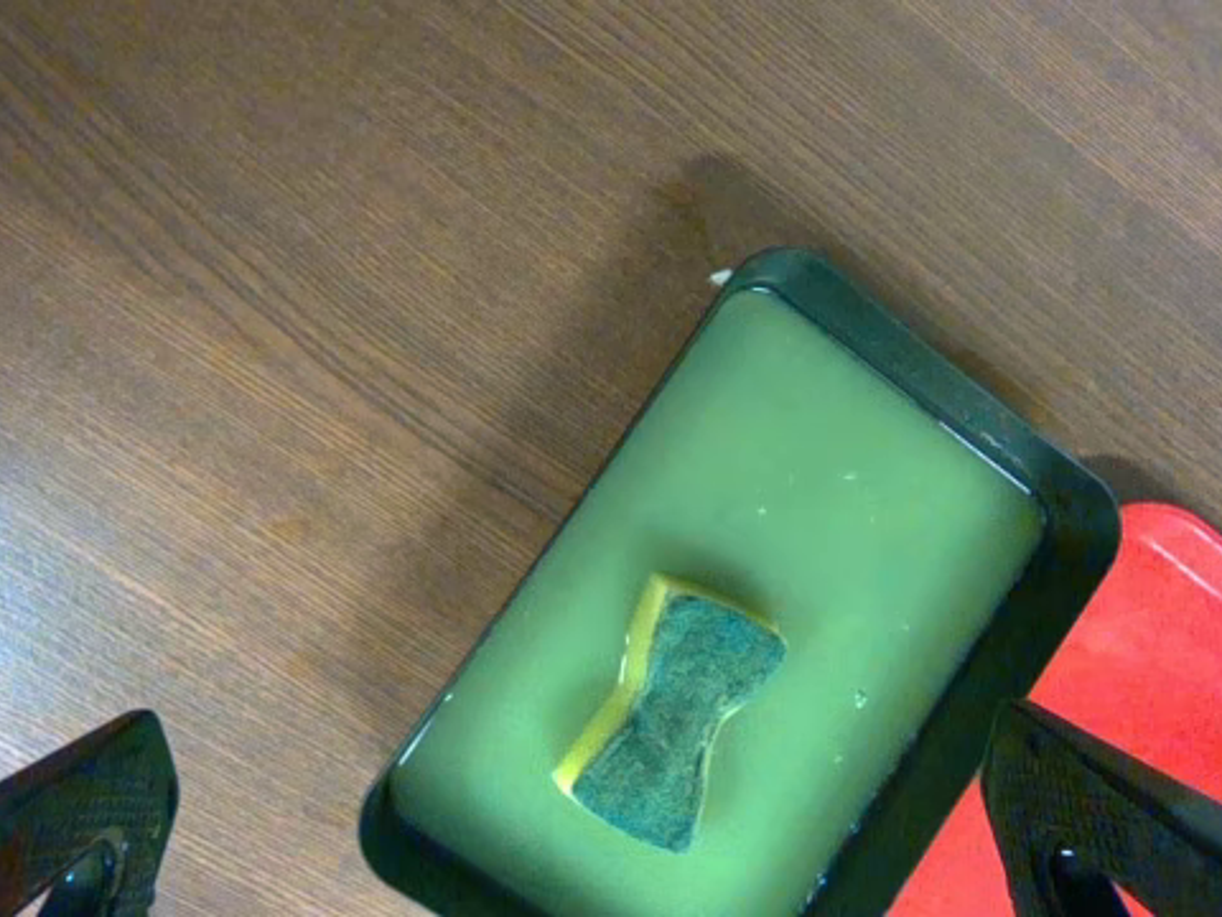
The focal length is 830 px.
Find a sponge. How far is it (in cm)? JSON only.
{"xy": [703, 653], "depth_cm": 31.5}
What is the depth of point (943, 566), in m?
0.35
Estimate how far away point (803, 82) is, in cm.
35.0
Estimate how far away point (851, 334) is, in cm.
33.2
